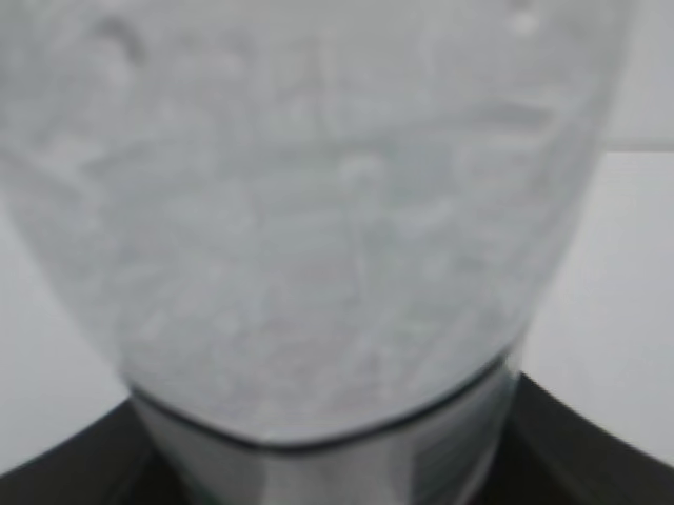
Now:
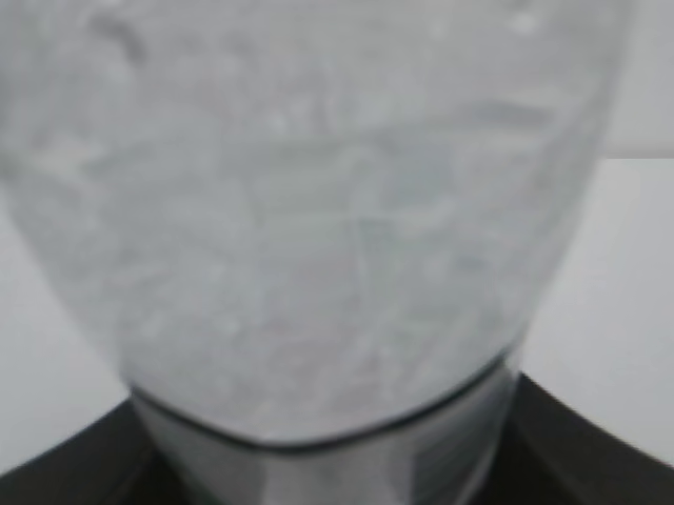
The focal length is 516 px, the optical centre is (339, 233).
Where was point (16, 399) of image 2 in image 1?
[32, 378]
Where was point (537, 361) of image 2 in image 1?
[548, 349]
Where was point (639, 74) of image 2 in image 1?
[655, 65]
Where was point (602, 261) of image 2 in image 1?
[615, 252]
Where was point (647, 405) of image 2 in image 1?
[657, 394]
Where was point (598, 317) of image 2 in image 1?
[610, 307]
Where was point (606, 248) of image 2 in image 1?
[618, 240]
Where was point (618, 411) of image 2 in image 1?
[629, 400]
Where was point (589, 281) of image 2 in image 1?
[601, 272]
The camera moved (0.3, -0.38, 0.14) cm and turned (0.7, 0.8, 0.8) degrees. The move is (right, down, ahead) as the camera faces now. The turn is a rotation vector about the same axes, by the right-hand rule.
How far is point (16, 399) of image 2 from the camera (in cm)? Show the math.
Match in image 1: (32, 378)
Lens distortion: small
With the camera's turn undone = (32, 378) rotated by (-0.7, -0.8, -0.8) degrees = (23, 390)
Shift in y = 390 - 399 = -9 px, too small to triangulate
Estimated depth ~ 26.4 cm
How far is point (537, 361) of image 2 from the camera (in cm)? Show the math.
Match in image 1: (548, 349)
Lens distortion: small
With the camera's turn undone = (548, 349) rotated by (-0.7, -0.8, -0.8) degrees = (542, 352)
Shift in y = 352 - 361 = -9 px, too small to triangulate
Estimated depth ~ 26.6 cm
